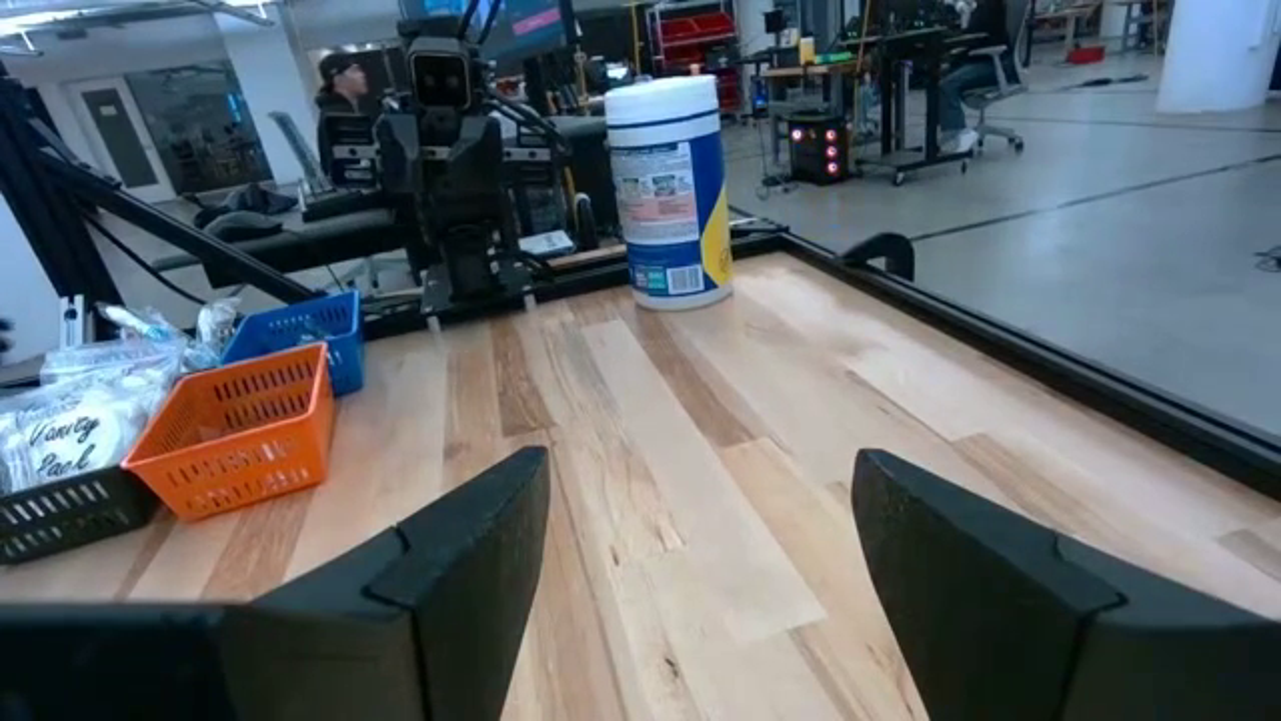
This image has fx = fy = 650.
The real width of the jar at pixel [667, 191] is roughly 10.3 cm.
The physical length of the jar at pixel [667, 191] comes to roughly 21.3 cm.
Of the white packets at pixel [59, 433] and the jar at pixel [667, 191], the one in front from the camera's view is the white packets.
